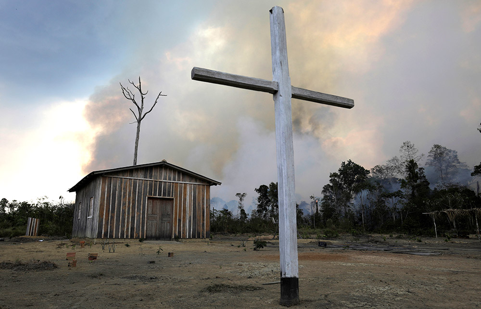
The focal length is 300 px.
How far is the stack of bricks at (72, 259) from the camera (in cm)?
790.4
